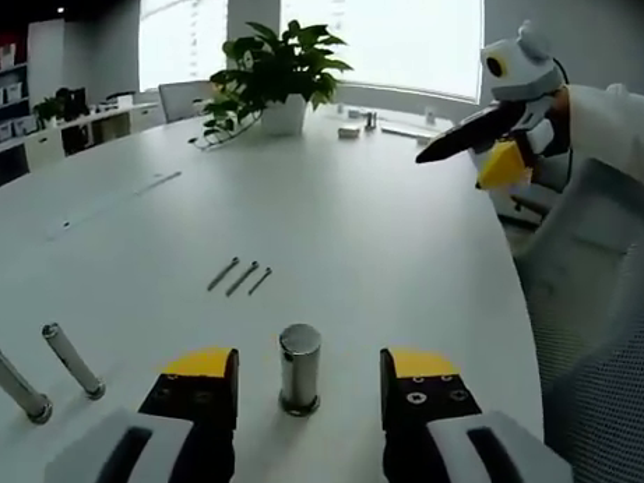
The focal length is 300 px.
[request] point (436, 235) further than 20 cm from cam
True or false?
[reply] true
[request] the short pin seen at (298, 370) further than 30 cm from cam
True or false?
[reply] false
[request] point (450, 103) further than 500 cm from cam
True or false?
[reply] false
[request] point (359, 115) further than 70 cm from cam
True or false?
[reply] true
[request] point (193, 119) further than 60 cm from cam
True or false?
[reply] true
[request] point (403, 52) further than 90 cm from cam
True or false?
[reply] true
